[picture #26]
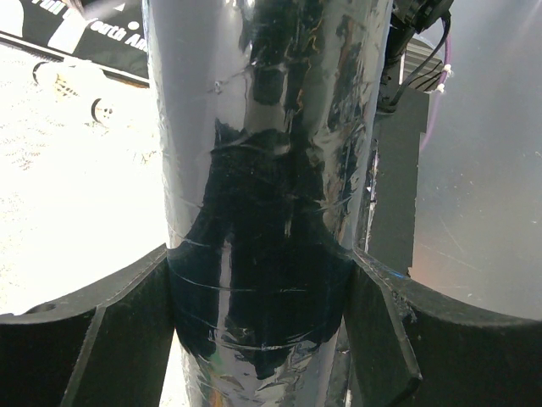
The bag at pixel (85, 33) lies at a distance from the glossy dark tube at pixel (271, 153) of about 41 centimeters.
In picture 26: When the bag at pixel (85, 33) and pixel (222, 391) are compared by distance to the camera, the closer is pixel (222, 391).
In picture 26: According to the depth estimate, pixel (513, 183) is 43 centimeters from the camera.
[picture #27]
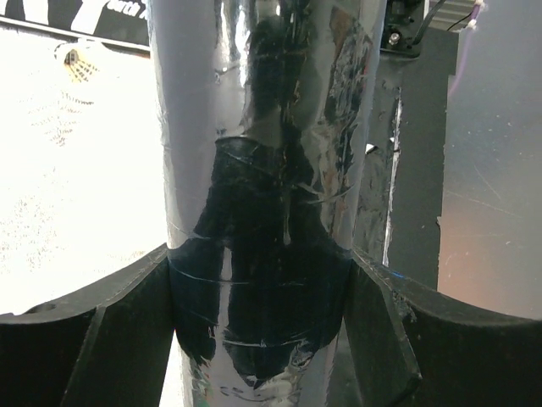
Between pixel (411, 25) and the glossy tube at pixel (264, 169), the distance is 43 centimeters.
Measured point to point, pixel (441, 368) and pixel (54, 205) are 39 centimeters apart.
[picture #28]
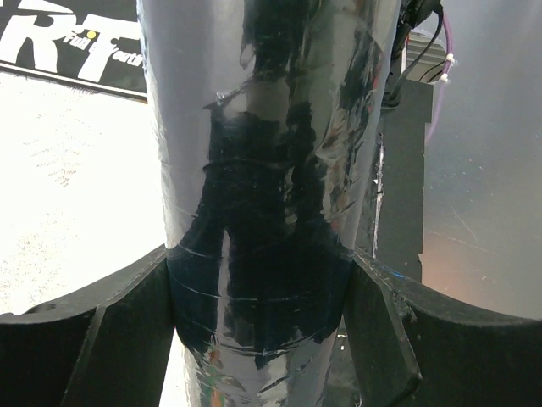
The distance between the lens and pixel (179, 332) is 12 centimeters.
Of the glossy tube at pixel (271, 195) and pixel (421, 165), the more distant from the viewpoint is pixel (421, 165).
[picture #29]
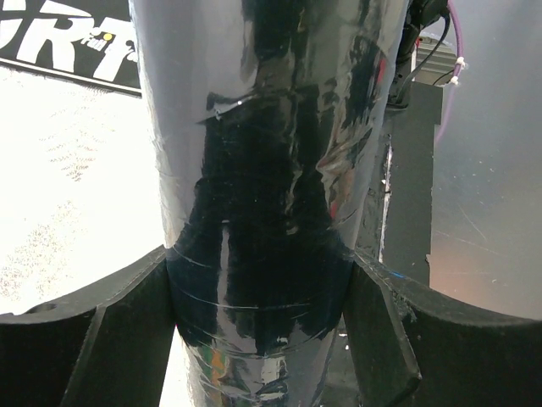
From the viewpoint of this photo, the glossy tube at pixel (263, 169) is 8 centimeters away.
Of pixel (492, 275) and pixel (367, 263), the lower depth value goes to pixel (367, 263).
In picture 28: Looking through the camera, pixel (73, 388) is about 7 centimeters away.
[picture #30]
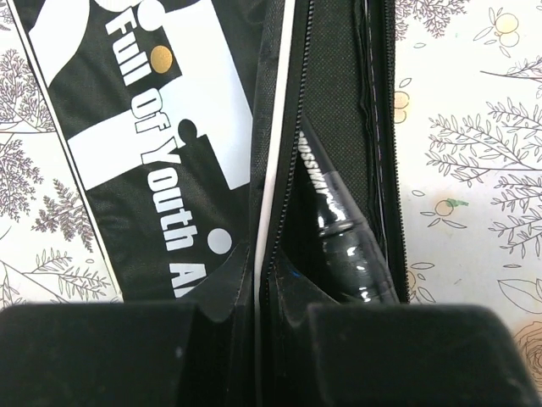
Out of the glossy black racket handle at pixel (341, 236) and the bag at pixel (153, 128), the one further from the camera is the bag.
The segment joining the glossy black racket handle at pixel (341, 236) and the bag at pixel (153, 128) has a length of 12 centimeters.
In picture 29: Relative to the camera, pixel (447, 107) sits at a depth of 45 centimeters.
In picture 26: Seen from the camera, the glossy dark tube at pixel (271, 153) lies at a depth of 8 centimeters.
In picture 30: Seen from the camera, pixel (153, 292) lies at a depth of 18 centimeters.
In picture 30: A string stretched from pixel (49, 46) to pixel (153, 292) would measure 15 centimeters.
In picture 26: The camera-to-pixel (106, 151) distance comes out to 36 centimeters.
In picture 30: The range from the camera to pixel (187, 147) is 18 centimeters.
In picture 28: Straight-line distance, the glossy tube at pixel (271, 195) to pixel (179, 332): 7 centimeters.
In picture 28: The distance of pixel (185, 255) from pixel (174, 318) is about 4 centimeters.
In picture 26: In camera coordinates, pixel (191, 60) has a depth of 7 centimeters.
